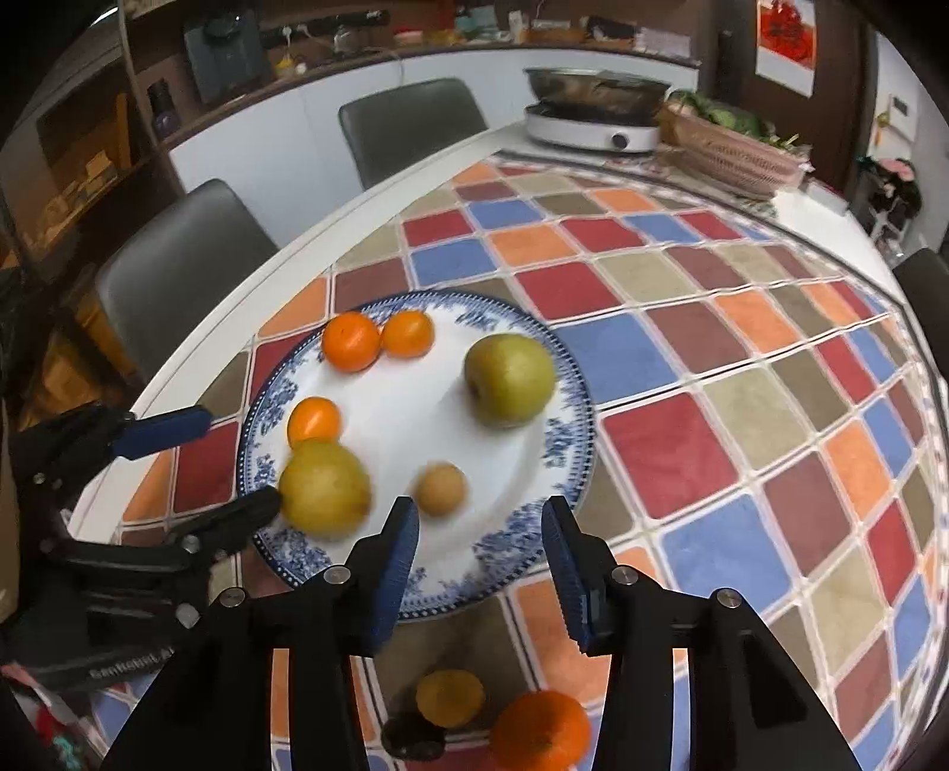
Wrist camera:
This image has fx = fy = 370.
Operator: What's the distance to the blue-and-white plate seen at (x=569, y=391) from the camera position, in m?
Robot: Estimated at 0.198 m.
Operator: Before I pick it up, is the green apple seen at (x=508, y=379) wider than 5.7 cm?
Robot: No.
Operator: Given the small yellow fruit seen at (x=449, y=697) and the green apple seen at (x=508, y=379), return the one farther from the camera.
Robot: Probably the green apple.
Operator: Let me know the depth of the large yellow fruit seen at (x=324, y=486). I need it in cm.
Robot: Depth: 15.1 cm.
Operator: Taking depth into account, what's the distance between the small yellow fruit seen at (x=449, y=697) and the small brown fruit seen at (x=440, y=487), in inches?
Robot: ~3.7 in
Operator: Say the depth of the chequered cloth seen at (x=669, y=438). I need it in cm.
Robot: About 18.8 cm.
